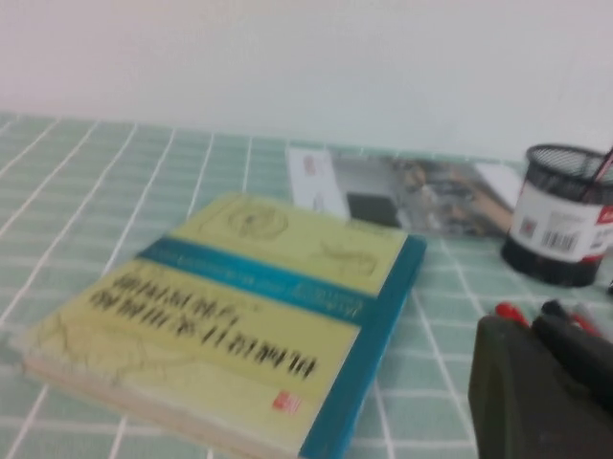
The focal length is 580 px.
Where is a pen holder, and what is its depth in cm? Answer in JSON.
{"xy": [560, 215], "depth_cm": 44.2}
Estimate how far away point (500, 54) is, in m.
0.72
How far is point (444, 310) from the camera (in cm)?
42.5
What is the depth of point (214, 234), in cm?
44.4
